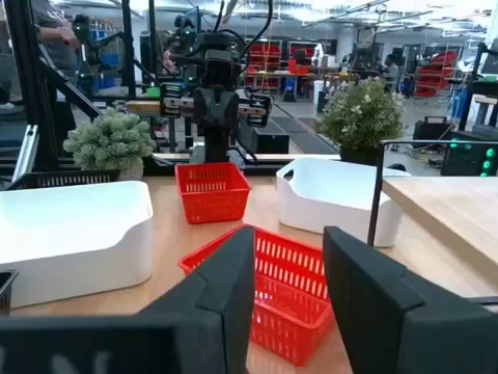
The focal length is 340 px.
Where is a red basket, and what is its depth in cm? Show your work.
Position in the image: (218, 202)
Endpoints: (181, 194), (249, 190)
Apparent size = sqrt((249 - 181)^2 + (194 - 190)^2) = 68 px
Actual size: about 10.6 cm
Distance = focal length * actual size / apparent size = 340 * 10.6 / 68 = 53.0 cm
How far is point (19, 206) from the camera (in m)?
0.420
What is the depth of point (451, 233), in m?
0.226
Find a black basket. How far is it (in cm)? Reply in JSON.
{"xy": [87, 177], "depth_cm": 60.4}
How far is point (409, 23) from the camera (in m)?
3.628
